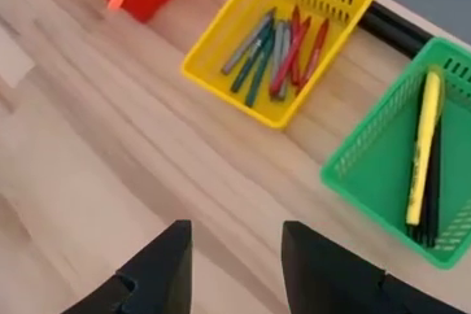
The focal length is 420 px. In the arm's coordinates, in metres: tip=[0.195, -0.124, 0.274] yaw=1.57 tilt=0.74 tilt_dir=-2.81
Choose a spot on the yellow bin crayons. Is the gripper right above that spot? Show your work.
Yellow bin crayons: at (280, 46)
Spot straight below the gripper: (304, 286)
Error right in the image: about -0.004 m
Error up in the image: about 0.231 m
Image right, in the arm's axes = (cos(yaw), sin(yaw)) = (cos(1.57), sin(1.57)) = (0.001, 1.000)
Image up, in the arm's axes = (-sin(yaw), cos(yaw)) = (-1.000, 0.001)
Move = error right * image right + error up * image up = -0.004 * (0.001, 1.000) + 0.231 * (-1.000, 0.001) = (-0.231, -0.004) m
New position = tip + move = (0.195, -0.124) + (-0.231, -0.004) = (-0.036, -0.128) m
Length of the move = sqrt((-0.231)^2 + (-0.004)^2) = 0.231 m
Lined up (within 0.02 m)? 0.231 >= 0.02, so no
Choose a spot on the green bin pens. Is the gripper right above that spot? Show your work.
Green bin pens: at (423, 149)
Spot straight below the gripper: (304, 286)
Error right in the image: about 0.105 m
Error up in the image: about 0.104 m
Image right, in the arm's axes = (cos(yaw), sin(yaw)) = (cos(1.57), sin(1.57)) = (0.001, 1.000)
Image up, in the arm's axes = (-sin(yaw), cos(yaw)) = (-1.000, 0.001)
Move = error right * image right + error up * image up = 0.105 * (0.001, 1.000) + 0.104 * (-1.000, 0.001) = (-0.104, 0.105) m
New position = tip + move = (0.195, -0.124) + (-0.104, 0.105) = (0.091, -0.019) m
Length of the move = sqrt((-0.104)^2 + 0.105^2) = 0.148 m
Lined up (within 0.02 m)? 0.148 >= 0.02, so no
